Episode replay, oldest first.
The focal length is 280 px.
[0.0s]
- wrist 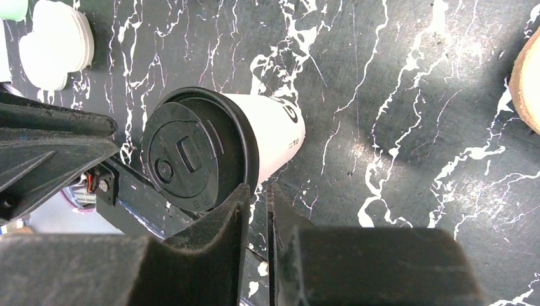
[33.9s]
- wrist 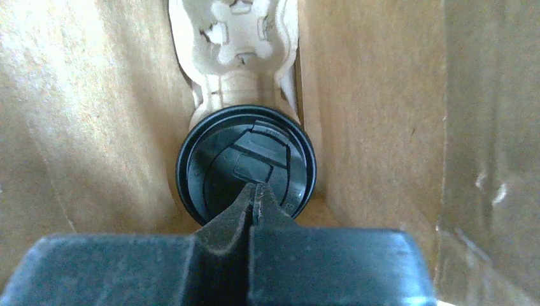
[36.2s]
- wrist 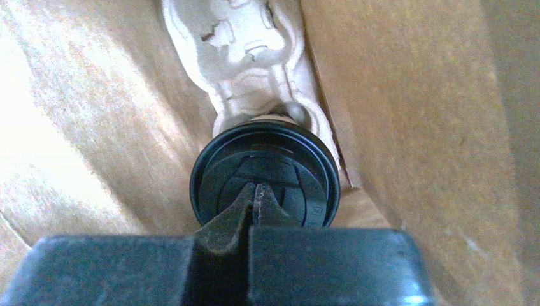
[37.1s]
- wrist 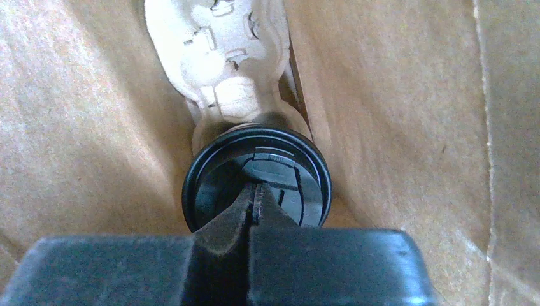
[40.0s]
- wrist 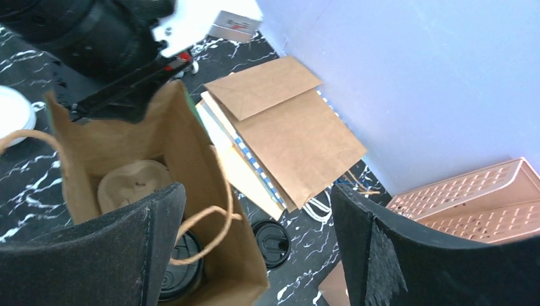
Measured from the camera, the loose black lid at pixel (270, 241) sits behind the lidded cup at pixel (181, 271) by 0.169 meters.
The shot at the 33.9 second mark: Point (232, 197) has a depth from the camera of 0.157 meters.
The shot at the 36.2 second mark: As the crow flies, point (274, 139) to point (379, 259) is 0.121 meters.
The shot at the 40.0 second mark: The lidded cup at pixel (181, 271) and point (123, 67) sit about 0.240 meters from each other.
